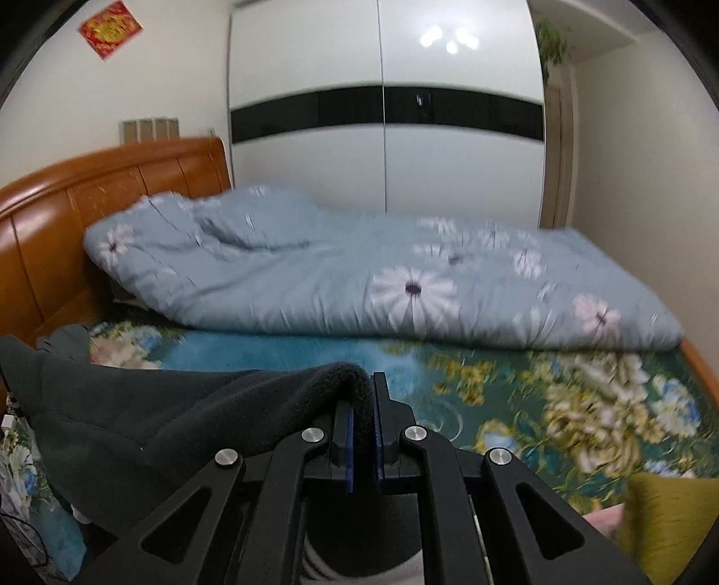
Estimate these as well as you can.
> which one closer to camera, point column 286, row 357 or point column 492, row 105?
(A) point column 286, row 357 (B) point column 492, row 105
(A) point column 286, row 357
> Is point column 471, row 158 more in the foreground than point column 309, row 461?
(A) No (B) Yes
(A) No
> Camera-to-point column 465, row 166 range?
(A) 0.762 m (B) 1.408 m
(B) 1.408 m
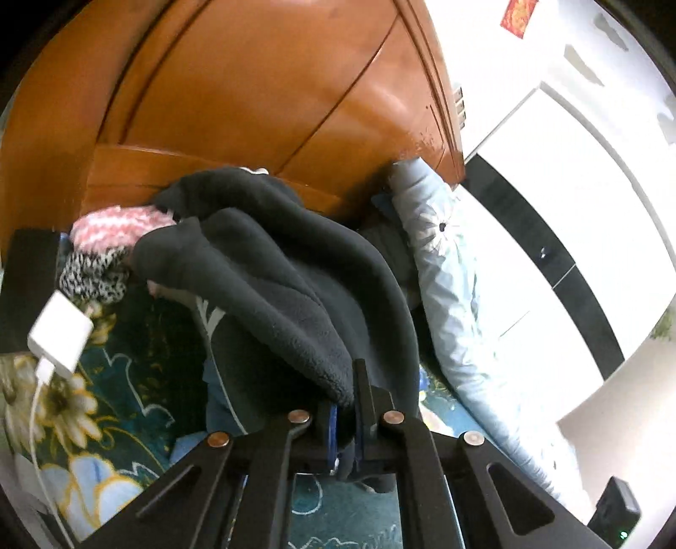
> which one closer to camera, point column 535, row 406 or point column 141, row 152?
(A) point column 141, row 152 (B) point column 535, row 406
(A) point column 141, row 152
> Is point column 340, row 188 more in the foreground than point column 470, row 119?
(A) No (B) Yes
(B) Yes
> Camera-to-point column 423, row 443 range?
(A) 0.095 m (B) 0.139 m (C) 0.205 m (D) 0.064 m
(D) 0.064 m
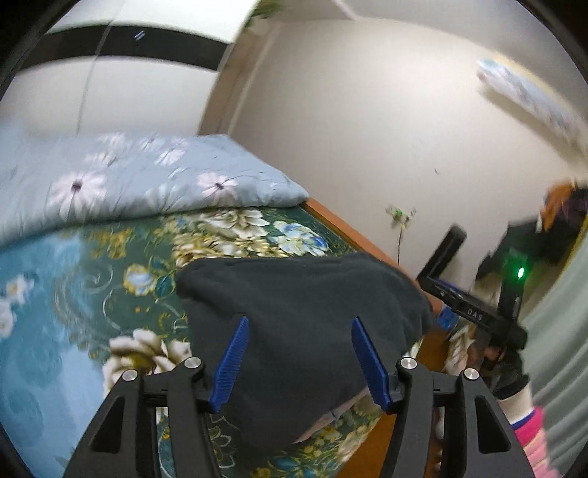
> which one closer to camera, point column 118, row 275 or point column 216, row 261?
(A) point column 216, row 261 (B) point column 118, row 275
(A) point column 216, row 261
> Is point column 327, row 72 more in the foreground than point column 420, row 185?
(A) No (B) Yes
(A) No
> Camera-to-point column 272, row 87 range?
(A) 2.303 m (B) 4.378 m (C) 15.822 m (D) 8.323 m
(A) 2.303 m
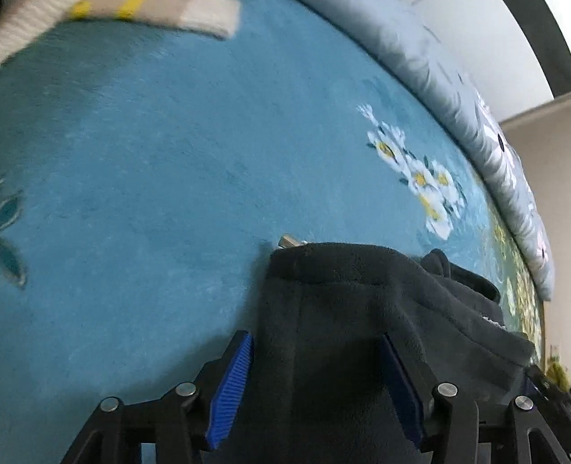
> which one closer to camera, point column 275, row 73 or point column 387, row 178?
(A) point column 387, row 178 (B) point column 275, row 73
(B) point column 275, row 73
> Is point column 523, row 261 more in the foreground than point column 184, row 160?
(A) Yes (B) No
(B) No
> Camera-to-point column 407, row 366 range?
(A) 0.373 m (B) 0.038 m (C) 0.173 m (D) 0.081 m
(D) 0.081 m
